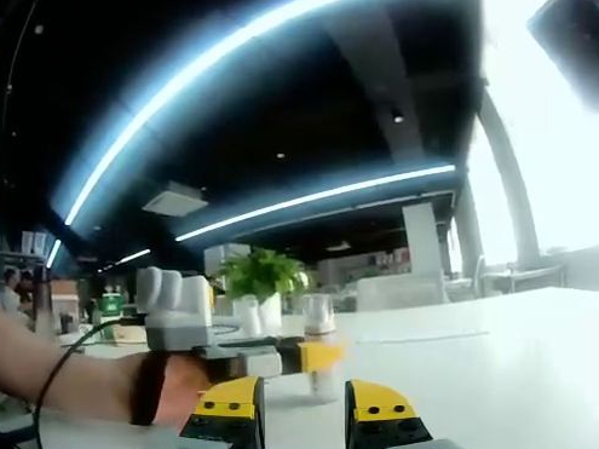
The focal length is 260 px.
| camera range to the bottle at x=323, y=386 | 238 millimeters. |
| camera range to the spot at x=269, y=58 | 1945 millimeters. |
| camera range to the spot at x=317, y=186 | 4097 millimeters. |
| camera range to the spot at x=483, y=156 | 2583 millimeters. |
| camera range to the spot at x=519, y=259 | 1812 millimeters. |
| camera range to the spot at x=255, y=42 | 1768 millimeters. |
